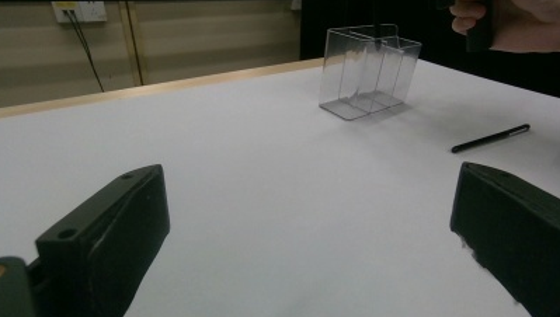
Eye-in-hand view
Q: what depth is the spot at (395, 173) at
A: 0.297 meters.
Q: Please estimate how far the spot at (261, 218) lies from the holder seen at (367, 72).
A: 0.225 meters.
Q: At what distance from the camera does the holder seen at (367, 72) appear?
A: 0.359 meters.
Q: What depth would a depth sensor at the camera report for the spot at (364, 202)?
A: 0.257 meters.
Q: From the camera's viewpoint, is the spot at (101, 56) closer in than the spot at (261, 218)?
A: No.
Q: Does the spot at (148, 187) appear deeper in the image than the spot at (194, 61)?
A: No.
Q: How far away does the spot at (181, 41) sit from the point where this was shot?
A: 1.431 meters.
